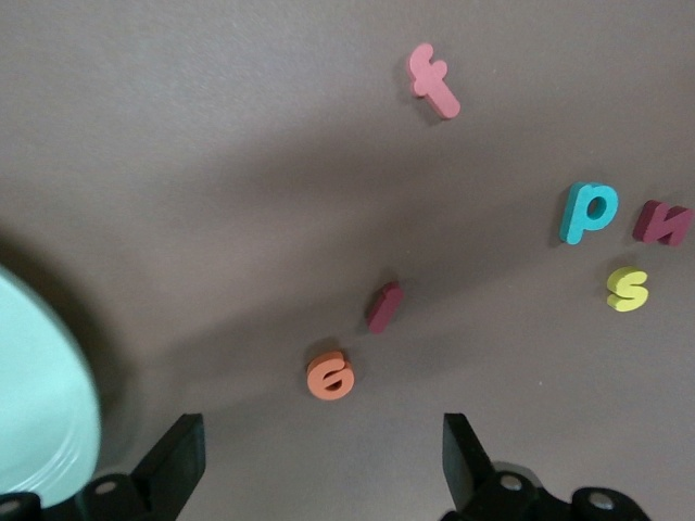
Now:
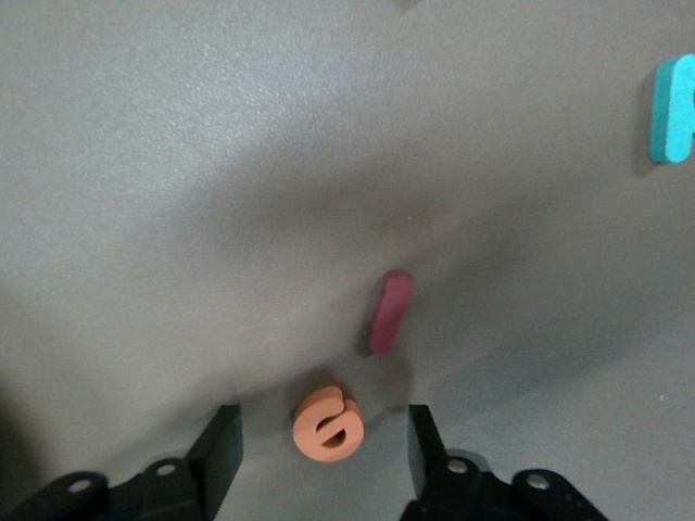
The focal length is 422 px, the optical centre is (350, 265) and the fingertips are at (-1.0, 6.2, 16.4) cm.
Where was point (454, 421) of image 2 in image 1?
[410, 383]
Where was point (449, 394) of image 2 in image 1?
[411, 366]
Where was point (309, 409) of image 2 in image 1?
[320, 365]
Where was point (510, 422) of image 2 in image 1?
[446, 388]
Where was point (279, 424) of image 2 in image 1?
[297, 372]
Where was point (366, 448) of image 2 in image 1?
[352, 394]
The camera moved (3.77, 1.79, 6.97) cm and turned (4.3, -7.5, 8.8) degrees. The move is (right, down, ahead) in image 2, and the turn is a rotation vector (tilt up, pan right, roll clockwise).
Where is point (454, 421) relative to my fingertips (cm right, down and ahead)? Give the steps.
Match in image 1: (410, 383)
Lens distortion: small
Corrected for the turn = (410, 383) rotated by (-4.3, 7.5, -8.8) degrees = (491, 406)
Disparity in x = 491 - 454 = 37 px
Pixels from centre = 491 - 350 = 141 px
Depth = (focal length * move right - pixels from centre * move ahead) / disparity = (422 * 3.77 - 141 * 6.97) / 37 = (1590.94 - 982.77) / 37 = 608.17 / 37 = 16.4 cm
Right of the camera = (x - centre x) * depth / focal length = (454 - 350) * 16.4 / 422 = 4.0 cm
Down from the camera = (y - centre y) * depth / focal length = (421 - 265) * 16.4 / 422 = 6.1 cm
Offset = (right, down, depth) - fingertips = (4.0, 6.1, 16.4) - (-1.0, 6.2, 16.4) = (5.0, -0.1, 0.0) cm
Would the fingertips close on that exact spot? no
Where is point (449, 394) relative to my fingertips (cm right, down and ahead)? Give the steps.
Match in image 1: (411, 366)
Lens distortion: small
Corrected for the turn = (411, 366) rotated by (-4.3, 7.5, -8.8) degrees = (489, 388)
Disparity in x = 489 - 449 = 40 px
Pixels from centre = 489 - 350 = 139 px
Depth = (focal length * move right - pixels from centre * move ahead) / disparity = (422 * 3.77 - 139 * 6.97) / 40 = (1590.94 - 968.83) / 40 = 622.11 / 40 = 15.6 cm
Right of the camera = (x - centre x) * depth / focal length = (449 - 350) * 15.6 / 422 = 3.7 cm
Down from the camera = (y - centre y) * depth / focal length = (394 - 265) * 15.6 / 422 = 4.8 cm
Offset = (right, down, depth) - fingertips = (3.7, 4.8, 15.6) - (-1.0, 6.2, 16.4) = (4.7, -1.4, -0.8) cm
Would the fingertips close on that exact spot? maybe
